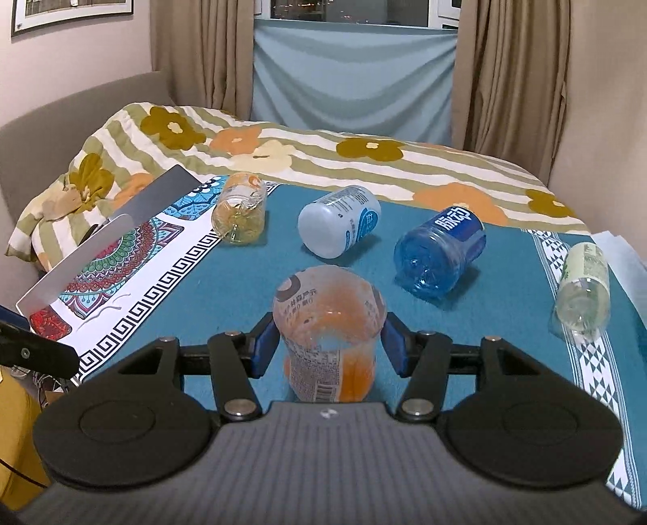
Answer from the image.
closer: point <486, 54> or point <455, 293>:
Point <455, 293>
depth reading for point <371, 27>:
47.2 inches
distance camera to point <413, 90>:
53.1 inches
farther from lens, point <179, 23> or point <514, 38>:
Point <179, 23>
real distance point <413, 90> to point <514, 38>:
24.3 inches
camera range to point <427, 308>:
10.3 inches
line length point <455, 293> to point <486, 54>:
53.7 inches
